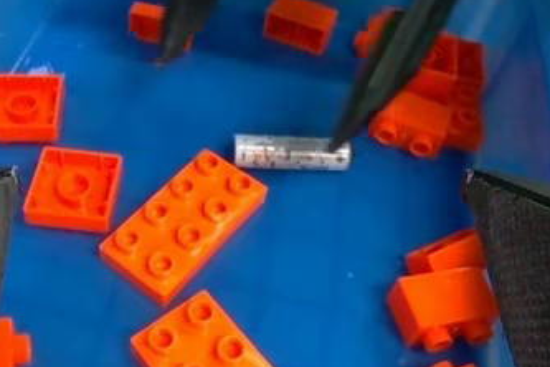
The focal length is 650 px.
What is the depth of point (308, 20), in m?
0.306
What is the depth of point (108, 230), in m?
0.233
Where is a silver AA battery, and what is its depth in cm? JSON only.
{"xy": [258, 152], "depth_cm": 25.6}
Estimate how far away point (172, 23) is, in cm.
26.1
